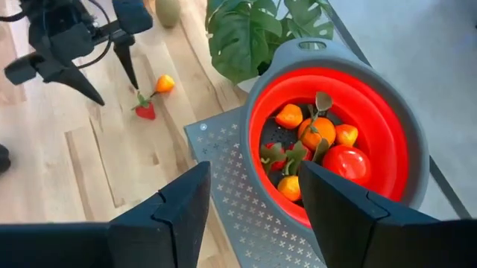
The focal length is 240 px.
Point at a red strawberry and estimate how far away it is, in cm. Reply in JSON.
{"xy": [279, 164], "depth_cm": 27.7}
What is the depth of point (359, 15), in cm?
184.4
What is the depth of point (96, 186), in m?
0.394
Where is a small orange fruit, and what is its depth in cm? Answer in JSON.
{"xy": [346, 131], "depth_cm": 30.3}
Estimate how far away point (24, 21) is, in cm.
47.0
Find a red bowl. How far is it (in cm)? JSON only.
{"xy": [361, 109], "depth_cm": 30.1}
